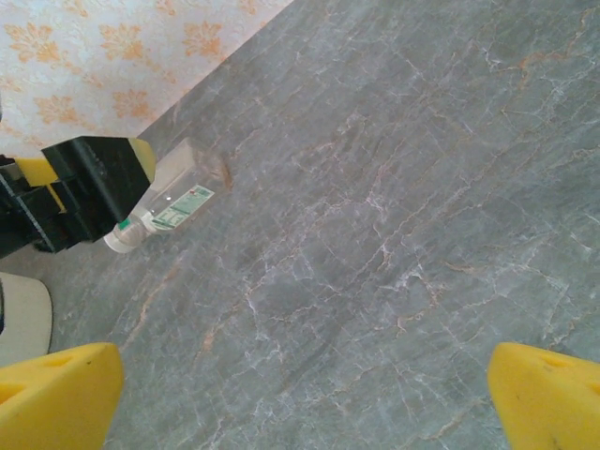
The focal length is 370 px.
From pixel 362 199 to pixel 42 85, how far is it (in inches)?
17.20

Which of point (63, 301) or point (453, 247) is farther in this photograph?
point (63, 301)

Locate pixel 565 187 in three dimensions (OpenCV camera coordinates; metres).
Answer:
(0.169, -0.023, 0.235)

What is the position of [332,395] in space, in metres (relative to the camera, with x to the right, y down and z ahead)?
(0.022, 0.131, 0.276)

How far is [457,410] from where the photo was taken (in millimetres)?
230

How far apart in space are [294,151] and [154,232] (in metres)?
0.192

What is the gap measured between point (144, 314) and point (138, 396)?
86mm

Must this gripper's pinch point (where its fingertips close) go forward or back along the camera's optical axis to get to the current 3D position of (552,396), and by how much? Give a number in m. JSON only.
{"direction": "back", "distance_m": 0.022}

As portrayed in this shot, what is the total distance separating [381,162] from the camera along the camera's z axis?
0.313 metres

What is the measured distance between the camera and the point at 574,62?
0.833ft

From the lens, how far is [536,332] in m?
0.220

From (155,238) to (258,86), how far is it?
0.223 m

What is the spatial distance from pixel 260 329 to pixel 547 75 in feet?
0.991

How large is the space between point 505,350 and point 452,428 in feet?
0.586

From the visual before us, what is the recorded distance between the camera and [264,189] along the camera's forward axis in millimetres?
376

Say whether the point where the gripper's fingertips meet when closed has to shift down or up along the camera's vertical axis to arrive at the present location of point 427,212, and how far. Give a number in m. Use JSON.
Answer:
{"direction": "up", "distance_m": 0.042}

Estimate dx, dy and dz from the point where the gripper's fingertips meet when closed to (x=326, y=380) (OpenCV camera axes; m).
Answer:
(0.017, 0.087, 0.188)

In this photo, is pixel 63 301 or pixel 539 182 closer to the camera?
pixel 539 182

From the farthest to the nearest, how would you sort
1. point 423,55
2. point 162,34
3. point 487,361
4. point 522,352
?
point 162,34, point 423,55, point 487,361, point 522,352

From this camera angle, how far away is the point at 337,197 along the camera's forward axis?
326 millimetres

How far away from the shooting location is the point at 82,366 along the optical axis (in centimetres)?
7.8

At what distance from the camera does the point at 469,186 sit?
26.7 cm

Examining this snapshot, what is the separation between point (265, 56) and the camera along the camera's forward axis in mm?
441

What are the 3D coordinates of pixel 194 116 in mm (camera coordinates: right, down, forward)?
(-145, -140, 485)

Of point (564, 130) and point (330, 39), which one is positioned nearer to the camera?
point (564, 130)

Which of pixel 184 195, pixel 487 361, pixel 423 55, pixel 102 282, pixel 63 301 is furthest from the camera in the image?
pixel 63 301

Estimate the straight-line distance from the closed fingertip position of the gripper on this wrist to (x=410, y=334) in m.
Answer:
0.188
